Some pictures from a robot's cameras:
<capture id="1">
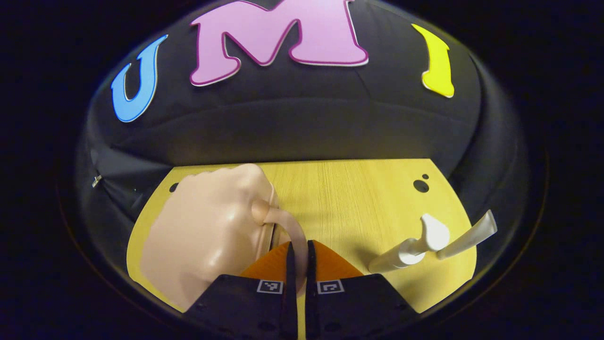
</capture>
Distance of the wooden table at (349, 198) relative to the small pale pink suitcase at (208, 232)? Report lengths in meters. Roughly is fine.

The distance separating the small pale pink suitcase at (208, 232) and the wooden table at (349, 198) is roughly 0.32 m.

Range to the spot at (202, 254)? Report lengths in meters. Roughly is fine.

Looking through the camera, the spot at (202, 254) is about 0.11 m away.

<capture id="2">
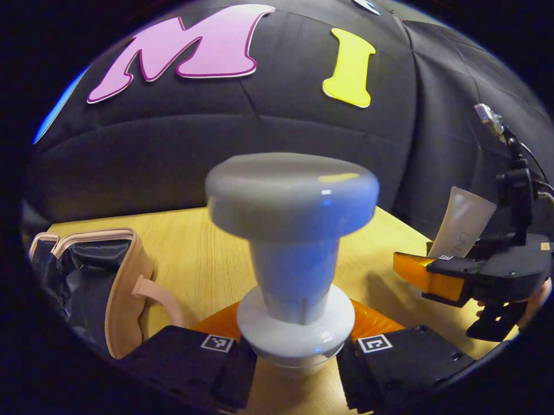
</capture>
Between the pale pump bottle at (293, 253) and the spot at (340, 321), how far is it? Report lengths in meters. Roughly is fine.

The segment joining the spot at (340, 321) and the pale pump bottle at (293, 253) has a length of 0.06 m.

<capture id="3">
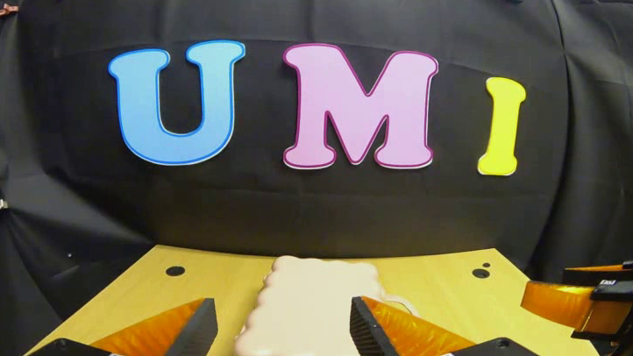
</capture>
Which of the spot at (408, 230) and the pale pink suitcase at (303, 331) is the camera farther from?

Of the spot at (408, 230) and the pale pink suitcase at (303, 331), the more remote from the camera is the spot at (408, 230).

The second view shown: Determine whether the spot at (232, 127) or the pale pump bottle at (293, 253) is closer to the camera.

Of the spot at (232, 127) and the pale pump bottle at (293, 253), the shallower in depth is the pale pump bottle at (293, 253).

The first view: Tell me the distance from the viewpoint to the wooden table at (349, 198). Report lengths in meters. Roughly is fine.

The wooden table at (349, 198) lies at roughly 0.37 m from the camera.

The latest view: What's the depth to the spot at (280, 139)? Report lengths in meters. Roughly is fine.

The depth at the spot at (280, 139) is 0.63 m.

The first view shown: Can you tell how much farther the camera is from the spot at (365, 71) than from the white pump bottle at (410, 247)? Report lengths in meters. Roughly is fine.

The additional distance from the camera to the spot at (365, 71), beyond the white pump bottle at (410, 247), is 0.10 m.

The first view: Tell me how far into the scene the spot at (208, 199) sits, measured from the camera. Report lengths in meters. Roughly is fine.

From where the picture was taken, the spot at (208, 199) is about 0.18 m away.

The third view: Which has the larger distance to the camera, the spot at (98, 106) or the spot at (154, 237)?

Ranking the spot at (98, 106) and the spot at (154, 237) by depth, the farther comes out as the spot at (154, 237).

